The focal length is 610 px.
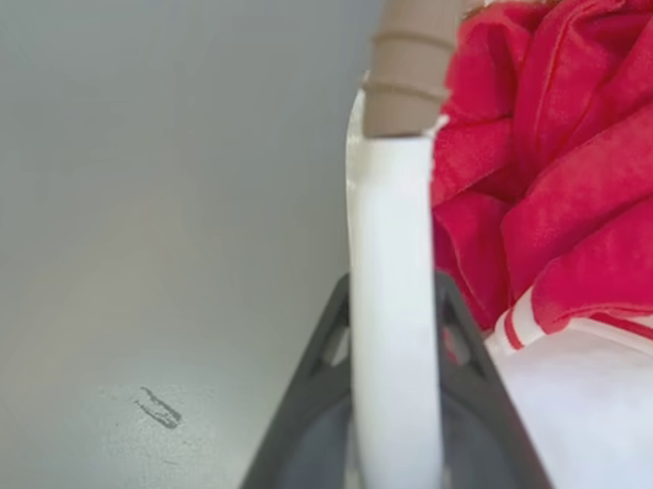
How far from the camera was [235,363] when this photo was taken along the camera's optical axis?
232mm

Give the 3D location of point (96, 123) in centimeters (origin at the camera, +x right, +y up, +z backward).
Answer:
(-7.8, 4.1, -21.0)

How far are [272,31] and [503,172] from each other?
3.69 inches

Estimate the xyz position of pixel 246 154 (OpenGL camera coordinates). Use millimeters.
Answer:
(-28, 33, -218)

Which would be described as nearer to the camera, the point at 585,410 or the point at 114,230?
the point at 585,410

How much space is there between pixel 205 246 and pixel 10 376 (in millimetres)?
84

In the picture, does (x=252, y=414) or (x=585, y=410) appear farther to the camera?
(x=252, y=414)

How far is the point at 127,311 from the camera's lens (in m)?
0.224

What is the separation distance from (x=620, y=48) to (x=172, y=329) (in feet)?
0.590

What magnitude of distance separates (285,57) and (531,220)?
4.07 inches

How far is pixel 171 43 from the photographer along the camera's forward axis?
208 millimetres

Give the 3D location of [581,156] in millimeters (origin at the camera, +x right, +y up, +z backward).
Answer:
(73, 25, -167)

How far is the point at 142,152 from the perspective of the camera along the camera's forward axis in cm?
21.4

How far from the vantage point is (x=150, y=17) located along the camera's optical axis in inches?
8.11

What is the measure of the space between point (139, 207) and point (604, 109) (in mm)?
157

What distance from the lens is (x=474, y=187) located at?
186 millimetres

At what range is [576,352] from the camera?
0.172 m

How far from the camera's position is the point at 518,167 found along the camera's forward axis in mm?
183

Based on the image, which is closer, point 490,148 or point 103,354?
point 490,148

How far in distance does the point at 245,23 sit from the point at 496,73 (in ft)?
0.289

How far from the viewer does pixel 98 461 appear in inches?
9.12
